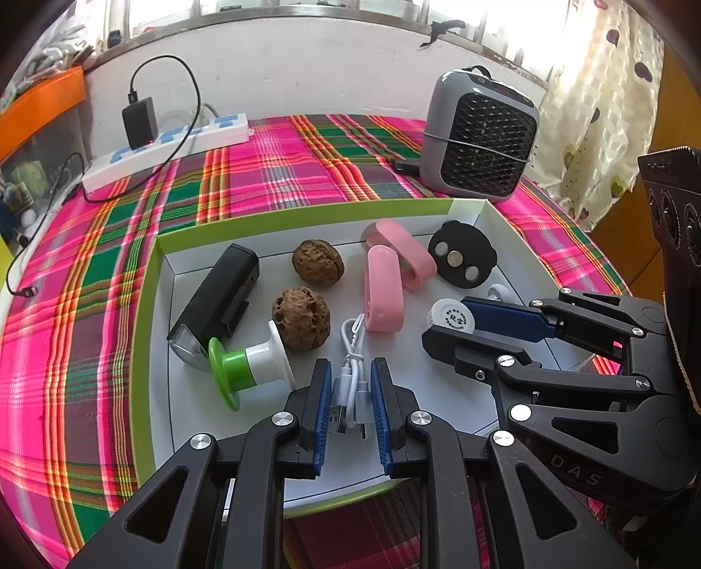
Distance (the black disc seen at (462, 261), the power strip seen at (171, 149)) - 13.7 inches
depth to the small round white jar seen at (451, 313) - 5.4 inches
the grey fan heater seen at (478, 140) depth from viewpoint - 7.6 inches
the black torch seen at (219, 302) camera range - 4.5 inches
